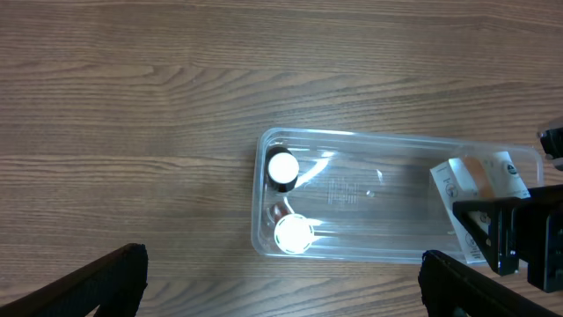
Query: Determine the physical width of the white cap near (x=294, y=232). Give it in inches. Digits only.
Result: 1.3
